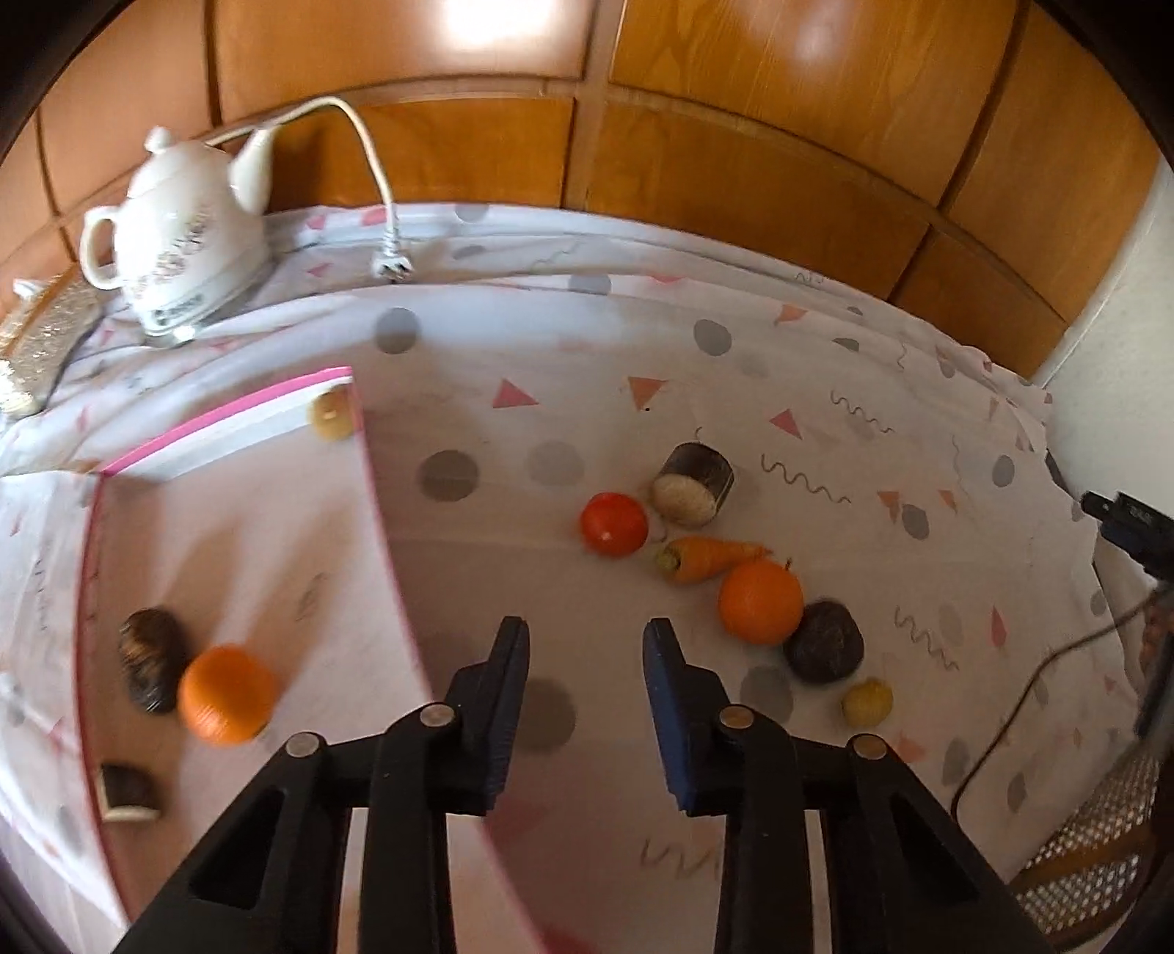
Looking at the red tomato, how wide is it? Approximately 1.2 inches
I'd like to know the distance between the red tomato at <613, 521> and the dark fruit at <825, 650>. Approximately 4.5 inches
